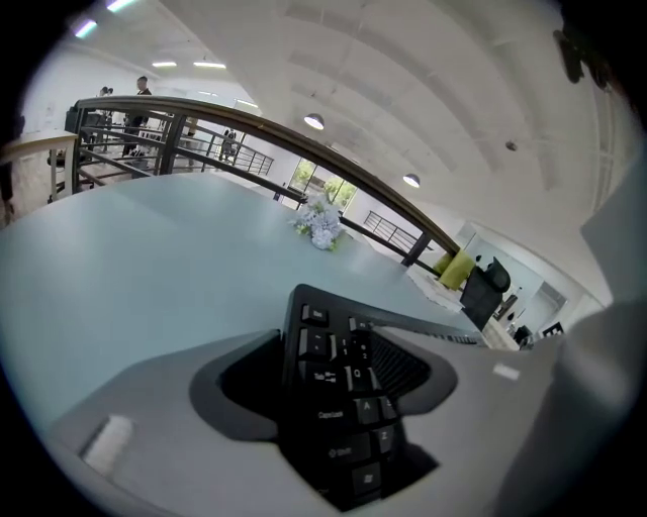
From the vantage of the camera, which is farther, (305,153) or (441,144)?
(441,144)

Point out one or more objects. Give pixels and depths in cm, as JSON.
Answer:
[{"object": "dark railing", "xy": [253, 125], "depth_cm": 45.0}]

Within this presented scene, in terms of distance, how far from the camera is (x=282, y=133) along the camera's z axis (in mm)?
481

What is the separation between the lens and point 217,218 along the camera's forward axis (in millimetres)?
213

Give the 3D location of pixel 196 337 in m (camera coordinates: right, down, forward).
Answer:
(-0.090, 0.057, 0.079)

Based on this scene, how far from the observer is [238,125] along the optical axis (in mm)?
443

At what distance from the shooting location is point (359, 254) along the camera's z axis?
0.43 meters

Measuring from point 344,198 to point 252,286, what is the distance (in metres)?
7.27

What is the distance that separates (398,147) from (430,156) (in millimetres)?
1052

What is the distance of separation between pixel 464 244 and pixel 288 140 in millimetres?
5495

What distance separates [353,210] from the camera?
6794 mm

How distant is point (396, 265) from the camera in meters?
0.58

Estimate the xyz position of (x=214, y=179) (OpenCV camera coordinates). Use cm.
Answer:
(-34.3, -23.5, 37.7)

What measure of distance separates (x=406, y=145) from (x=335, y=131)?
266.8cm

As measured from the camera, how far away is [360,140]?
4.72 metres

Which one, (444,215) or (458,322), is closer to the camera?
(458,322)

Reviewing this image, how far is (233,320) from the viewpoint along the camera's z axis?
0.11 m

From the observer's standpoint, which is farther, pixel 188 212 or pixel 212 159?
pixel 212 159
